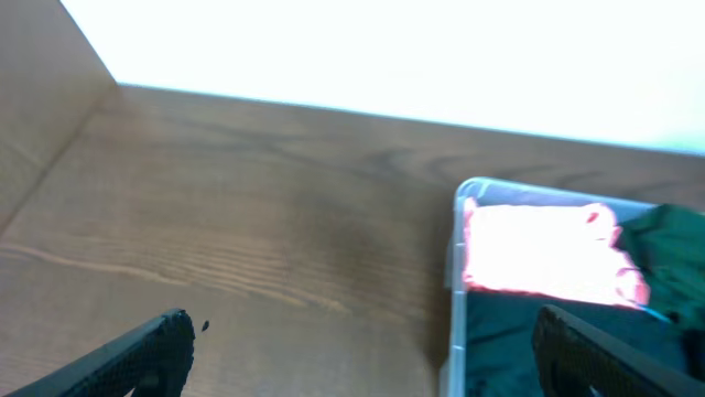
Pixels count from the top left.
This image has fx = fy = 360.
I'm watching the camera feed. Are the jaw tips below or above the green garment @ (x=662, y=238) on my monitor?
below
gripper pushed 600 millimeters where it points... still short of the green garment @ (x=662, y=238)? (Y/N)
N
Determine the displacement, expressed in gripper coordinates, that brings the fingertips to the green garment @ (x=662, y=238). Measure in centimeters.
right 33.3 centimeters; down 13.4 centimeters; forward 25.4 centimeters
